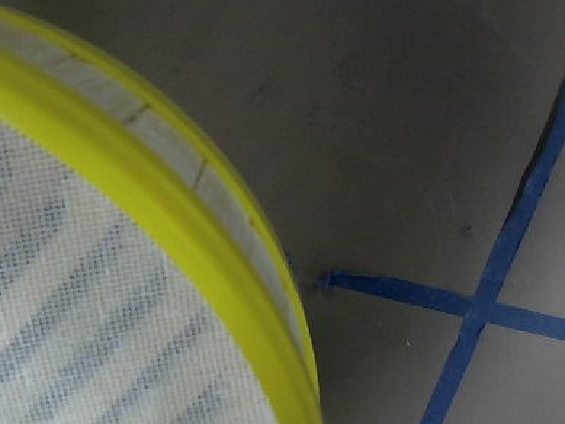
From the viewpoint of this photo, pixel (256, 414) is 15 cm away.
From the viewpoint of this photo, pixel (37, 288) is 14 cm away.
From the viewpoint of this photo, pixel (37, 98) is 10 cm away.
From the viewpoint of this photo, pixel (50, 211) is 14 cm away.
